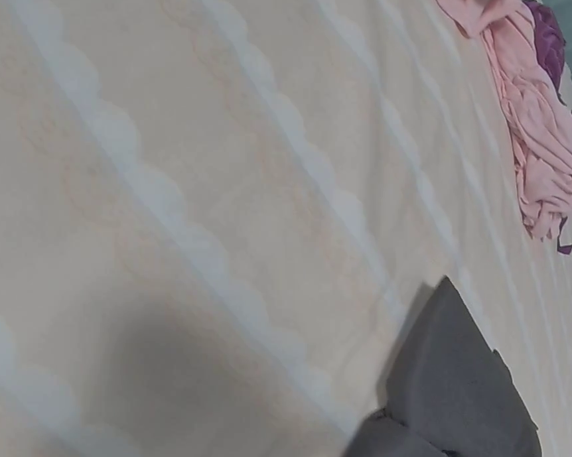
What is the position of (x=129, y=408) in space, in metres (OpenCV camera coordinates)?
(-0.058, 0.061, 0.108)

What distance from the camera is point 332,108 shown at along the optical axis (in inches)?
7.61

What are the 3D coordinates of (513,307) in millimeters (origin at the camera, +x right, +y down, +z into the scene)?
(239, 74, 306)

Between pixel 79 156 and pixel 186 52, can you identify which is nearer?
pixel 79 156

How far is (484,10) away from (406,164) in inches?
10.67

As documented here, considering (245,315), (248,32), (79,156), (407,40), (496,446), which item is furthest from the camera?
(407,40)

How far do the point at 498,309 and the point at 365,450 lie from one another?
0.706 feet

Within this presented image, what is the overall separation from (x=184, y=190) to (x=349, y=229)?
9.0 centimetres

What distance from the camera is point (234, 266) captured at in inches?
5.71

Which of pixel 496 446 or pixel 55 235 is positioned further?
pixel 496 446

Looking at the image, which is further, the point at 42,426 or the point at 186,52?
the point at 186,52

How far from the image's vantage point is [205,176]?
14.5 centimetres

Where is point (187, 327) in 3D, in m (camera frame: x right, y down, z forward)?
(-0.039, 0.036, 0.128)

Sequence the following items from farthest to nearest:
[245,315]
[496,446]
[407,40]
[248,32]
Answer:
[407,40] > [496,446] > [248,32] > [245,315]

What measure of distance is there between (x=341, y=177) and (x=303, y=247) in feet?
0.16

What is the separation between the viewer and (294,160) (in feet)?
0.57

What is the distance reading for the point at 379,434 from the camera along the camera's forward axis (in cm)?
15.6

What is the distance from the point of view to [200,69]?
0.498 ft

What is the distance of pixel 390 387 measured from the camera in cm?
17.4

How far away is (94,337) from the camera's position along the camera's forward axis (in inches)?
4.26

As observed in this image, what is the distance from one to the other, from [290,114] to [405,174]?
90mm

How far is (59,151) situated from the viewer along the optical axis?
0.374 ft
